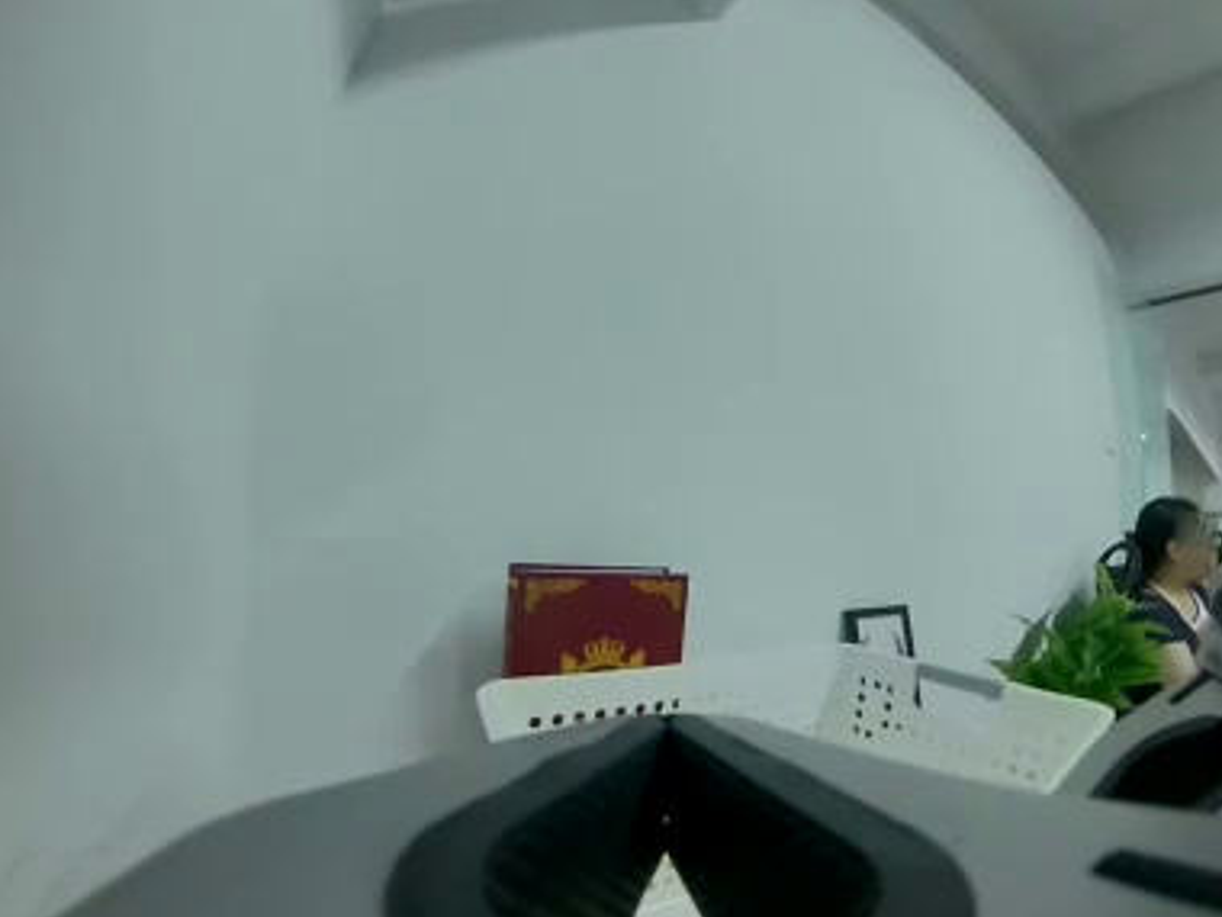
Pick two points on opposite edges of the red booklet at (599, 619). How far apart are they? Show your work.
Actual size ~ 16.9 cm
Edges: (509, 619), (683, 619)
Size in pixels = 683 - 509 = 174 px
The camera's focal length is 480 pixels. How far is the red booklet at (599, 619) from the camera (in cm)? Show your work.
Depth = focal length * actual size / size in pixels = 480 * 16.9 / 174 = 46.6 cm
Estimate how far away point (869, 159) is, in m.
0.860
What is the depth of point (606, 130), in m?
0.608
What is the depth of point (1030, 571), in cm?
101.5
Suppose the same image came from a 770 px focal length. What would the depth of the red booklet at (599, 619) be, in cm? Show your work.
Depth = focal length * actual size / size in pixels = 770 * 16.9 / 174 = 74.8 cm
